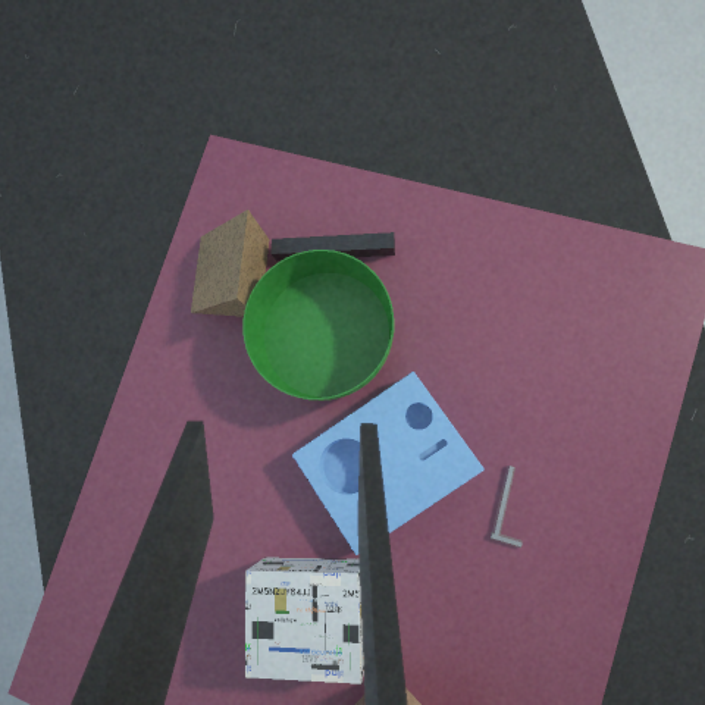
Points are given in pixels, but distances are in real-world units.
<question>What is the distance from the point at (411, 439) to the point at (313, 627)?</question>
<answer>13.6 centimetres</answer>
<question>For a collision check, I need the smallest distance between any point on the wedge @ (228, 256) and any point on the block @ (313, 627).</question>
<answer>17.9 centimetres</answer>
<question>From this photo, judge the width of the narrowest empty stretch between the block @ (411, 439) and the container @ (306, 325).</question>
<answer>1.1 centimetres</answer>
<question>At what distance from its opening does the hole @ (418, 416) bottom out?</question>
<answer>1.5 centimetres</answer>
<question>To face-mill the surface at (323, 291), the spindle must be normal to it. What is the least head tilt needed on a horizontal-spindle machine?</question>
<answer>90 deg</answer>
